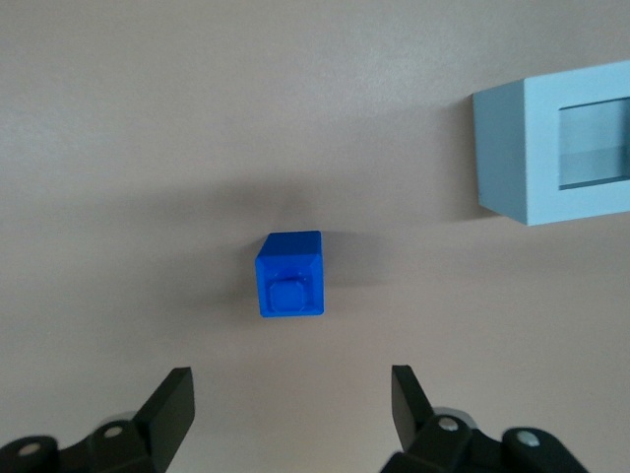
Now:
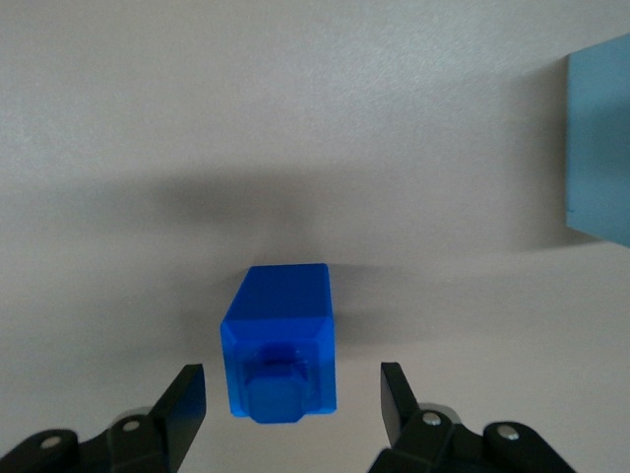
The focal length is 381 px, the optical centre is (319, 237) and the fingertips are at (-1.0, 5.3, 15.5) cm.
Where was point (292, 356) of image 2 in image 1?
[297, 275]
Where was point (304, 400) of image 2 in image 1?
[303, 299]
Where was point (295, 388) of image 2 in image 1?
[298, 290]
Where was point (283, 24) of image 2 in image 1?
[290, 76]
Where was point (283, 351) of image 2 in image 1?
[292, 273]
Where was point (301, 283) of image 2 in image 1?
[303, 239]
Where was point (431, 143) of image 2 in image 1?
[387, 150]
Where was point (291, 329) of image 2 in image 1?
[296, 261]
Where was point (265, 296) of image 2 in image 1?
[280, 247]
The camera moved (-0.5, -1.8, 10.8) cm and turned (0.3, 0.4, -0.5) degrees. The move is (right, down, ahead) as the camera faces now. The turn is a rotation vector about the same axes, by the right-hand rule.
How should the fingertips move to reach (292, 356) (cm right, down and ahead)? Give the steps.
In image 1: (297, 275)
Lens distortion: small
Corrected for the turn = (297, 275) rotated by (-0.3, -0.4, 0.5) degrees = (294, 277)
Parallax in y = 277 - 356 = -79 px
Pixels from centre = 277 - 237 = 40 px
Depth = (focal length × move down - pixels from centre × move ahead) / parallax = (381 × (-1.8) - 40 × 10.8) / (-79) = (-685.8 - 432) / (-79) = -1117.8 / (-79) = 14.1 cm
Right of the camera = (x - centre x) × depth / focal length = (292 - 319) × 14.1 / 381 = -1.0 cm
Down from the camera = (y - centre y) × depth / focal length = (356 - 237) × 14.1 / 381 = 4.4 cm
Offset = (right, down, depth) - fingertips = (-1.0, 4.4, 14.1) - (-1.0, 5.3, 15.5) = (0.0, -0.9, -1.4) cm
Would the fingertips close on that exact spot? maybe
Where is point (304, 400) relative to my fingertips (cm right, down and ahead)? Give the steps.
In image 1: (303, 299)
Lens distortion: small
Corrected for the turn = (303, 299) rotated by (-0.3, -0.4, 0.5) degrees = (300, 301)
Parallax in y = 301 - 400 = -99 px
Pixels from centre = 301 - 237 = 64 px
Depth = (focal length × move down - pixels from centre × move ahead) / parallax = (381 × (-1.8) - 64 × 10.8) / (-99) = (-685.8 - 691.2) / (-99) = -1377 / (-99) = 13.9 cm
Right of the camera = (x - centre x) × depth / focal length = (304 - 319) × 13.9 / 381 = -0.5 cm
Down from the camera = (y - centre y) × depth / focal length = (400 - 237) × 13.9 / 381 = 5.9 cm
Offset = (right, down, depth) - fingertips = (-0.5, 5.9, 13.9) - (-1.0, 5.3, 15.5) = (0.5, 0.6, -1.6) cm
Would the fingertips close on that exact spot? yes
